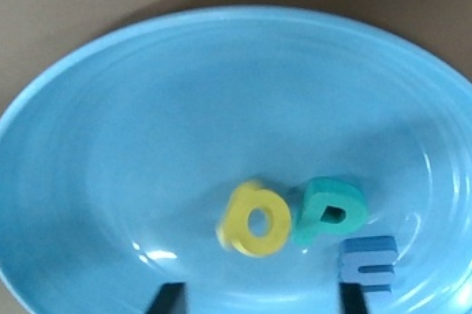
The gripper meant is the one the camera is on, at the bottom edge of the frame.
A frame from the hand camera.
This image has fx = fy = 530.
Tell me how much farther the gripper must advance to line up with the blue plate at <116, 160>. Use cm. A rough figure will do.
3 centimeters
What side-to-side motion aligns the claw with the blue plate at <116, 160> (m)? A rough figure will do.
0.05 meters to the left
